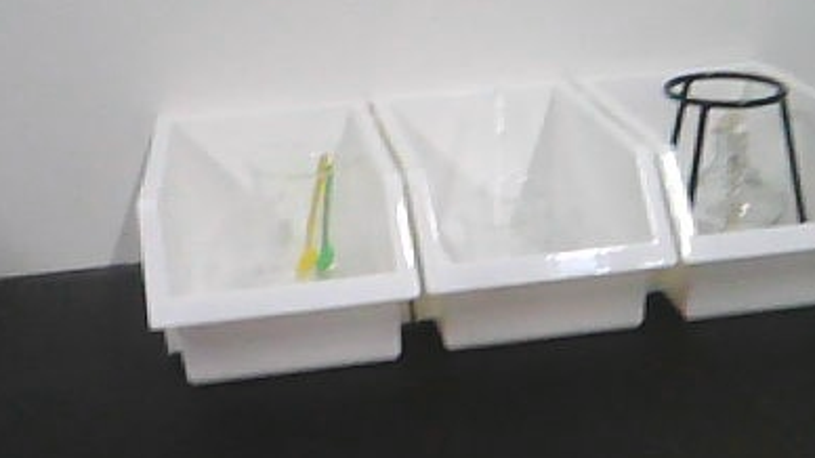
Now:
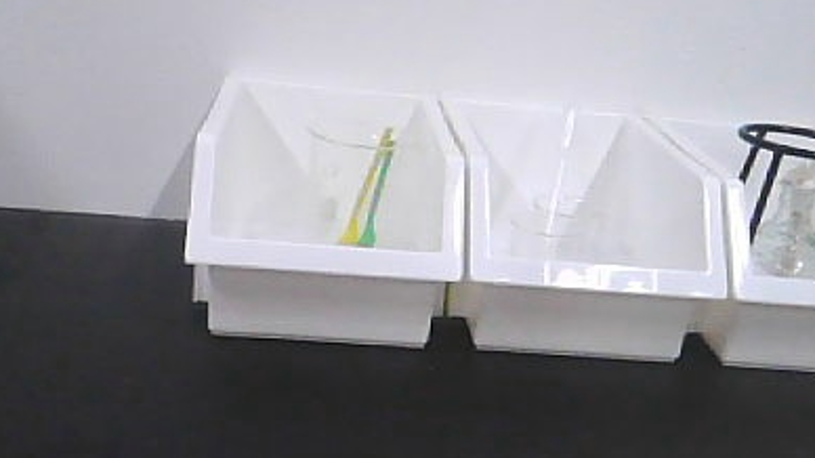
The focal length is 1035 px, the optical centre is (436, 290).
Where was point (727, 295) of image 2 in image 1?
[677, 260]
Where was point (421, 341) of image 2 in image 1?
[394, 353]
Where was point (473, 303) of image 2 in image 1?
[437, 309]
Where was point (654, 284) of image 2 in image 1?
[606, 262]
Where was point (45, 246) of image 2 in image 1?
[15, 319]
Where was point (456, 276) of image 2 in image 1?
[415, 292]
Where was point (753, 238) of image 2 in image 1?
[693, 194]
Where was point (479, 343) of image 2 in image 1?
[451, 344]
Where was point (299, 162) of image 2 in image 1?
[246, 187]
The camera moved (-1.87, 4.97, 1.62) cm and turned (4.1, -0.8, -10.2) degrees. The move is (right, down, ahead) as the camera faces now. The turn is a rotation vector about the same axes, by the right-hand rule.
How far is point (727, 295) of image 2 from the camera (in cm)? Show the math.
In image 1: (677, 260)
Lens distortion: small
Without the rotation = (677, 260) rotated by (-4.1, 0.8, 10.2) degrees = (688, 378)
Parallax in y = 378 - 295 = 83 px
Pixels from centre = 378 - 290 = 88 px
Depth = (focal length * move down - pixels from centre * move ahead) / parallax = (1035 * 4.97 - 88 * 1.62) / 83 = (5143.95 - 142.56) / 83 = 5001.39 / 83 = 60.3 cm
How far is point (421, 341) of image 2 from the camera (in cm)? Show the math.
In image 1: (394, 353)
Lens distortion: small
Without the rotation = (394, 353) rotated by (-4.1, 0.8, 10.2) degrees = (391, 420)
Parallax in y = 420 - 341 = 79 px
Pixels from centre = 420 - 290 = 130 px
Depth = (focal length * move down - pixels from centre * move ahead) / parallax = (1035 * 4.97 - 130 * 1.62) / 79 = (5143.95 - 210.6) / 79 = 4933.35 / 79 = 62.4 cm
